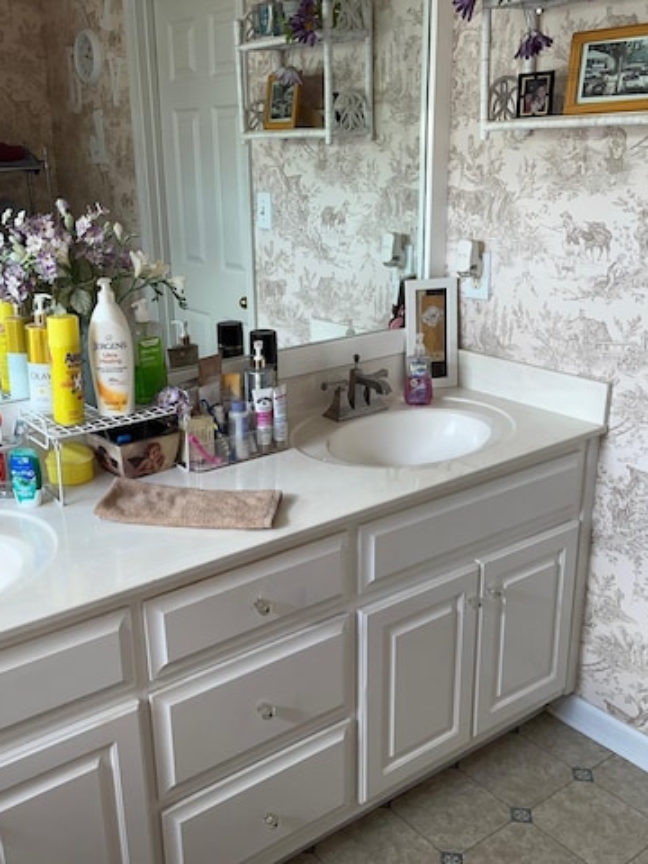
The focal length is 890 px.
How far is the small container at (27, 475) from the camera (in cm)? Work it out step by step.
Edge pixels: (23, 446), (27, 505)
Physical size ≈ 10.9 cm
Size in the image = √((27 − 23)² + (505 − 446)²) = 59 px
Depth = focal length × physical size ÷ size in the image = 890 × 10.9 ÷ 59 = 164.4 cm
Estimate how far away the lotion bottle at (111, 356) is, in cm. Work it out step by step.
Edge pixels: (105, 277), (115, 417)
Physical size ≈ 26.0 cm
Size in the image = √((115 − 105)² + (417 − 277)²) = 140 px
Depth = focal length × physical size ÷ size in the image = 890 × 26.0 ÷ 140 = 165.3 cm
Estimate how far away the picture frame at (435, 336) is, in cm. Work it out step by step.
Edge pixels: (437, 277), (436, 386)
Physical size ≈ 27.8 cm
Size in the image = √((437 − 436)² + (386 − 277)²) = 109 px
Depth = focal length × physical size ÷ size in the image = 890 × 27.8 ÷ 109 = 227.0 cm
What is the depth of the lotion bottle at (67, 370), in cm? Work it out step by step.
Edge pixels: (62, 313), (70, 427)
Physical size ≈ 20.9 cm
Size in the image = √((70 − 62)² + (427 − 313)²) = 114 px
Depth = focal length × physical size ÷ size in the image = 890 × 20.9 ÷ 114 = 163.2 cm
